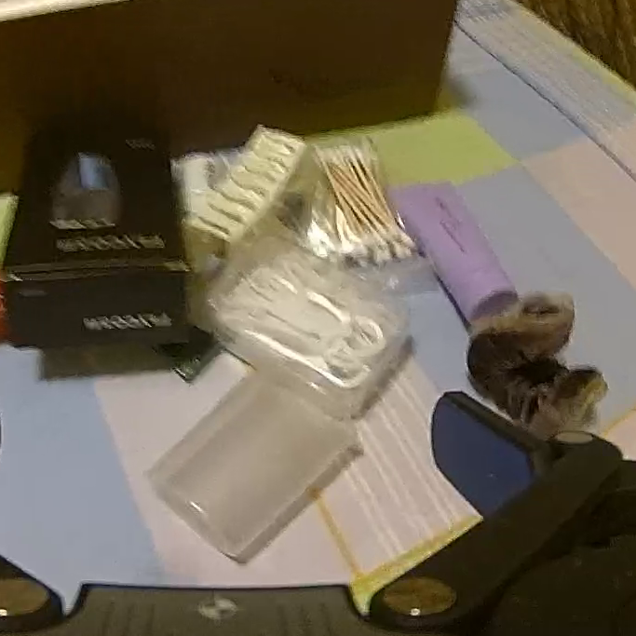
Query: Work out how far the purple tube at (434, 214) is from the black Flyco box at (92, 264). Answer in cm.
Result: The estimated distance from the black Flyco box at (92, 264) to the purple tube at (434, 214) is 19.2 cm.
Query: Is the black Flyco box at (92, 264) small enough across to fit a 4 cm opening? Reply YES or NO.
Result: NO.
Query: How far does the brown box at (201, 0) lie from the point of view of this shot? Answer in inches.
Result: The estimated depth of the brown box at (201, 0) from the camera is 13.7 in.
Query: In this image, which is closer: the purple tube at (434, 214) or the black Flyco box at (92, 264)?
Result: Of the two, the purple tube at (434, 214) and the black Flyco box at (92, 264), the one nearest the camera is the black Flyco box.
